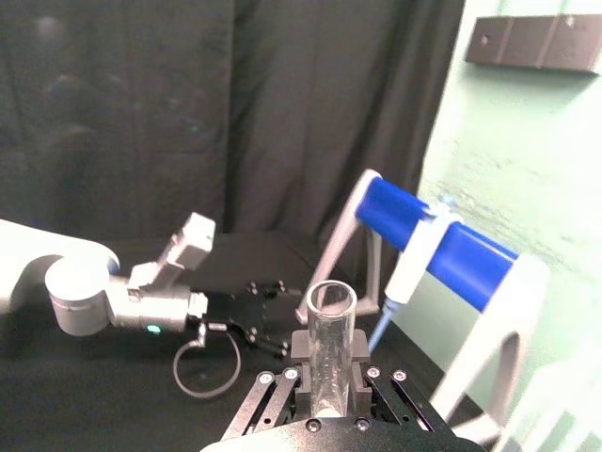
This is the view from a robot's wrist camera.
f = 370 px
estimated depth of the surface at (516,302): 350 millimeters.
the surface at (329,140) compared to the surface at (89,379), nearer: The surface at (89,379).
depth of the surface at (513,363): 415 millimeters.
the surface at (281,287) camera distance: 524 millimeters.
the surface at (476,438) range from camera: 475 millimeters.
